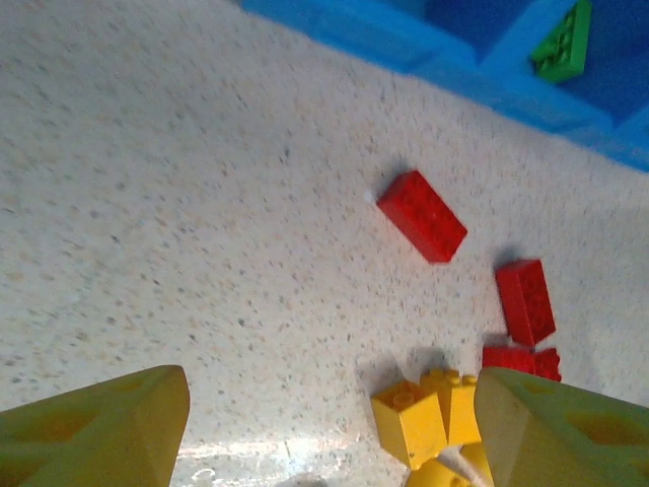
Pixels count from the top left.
[request] Check whether the red lego seen at column 411, row 203 measures more than 5 centimetres from side to side.
[A] Yes
[B] No
[reply] B
[request] From the image, estimate how long the red lego seen at column 411, row 203 really is.
[A] 3.2 centimetres
[B] 2.3 centimetres
[C] 4.6 centimetres
[D] 6.5 centimetres
[reply] D
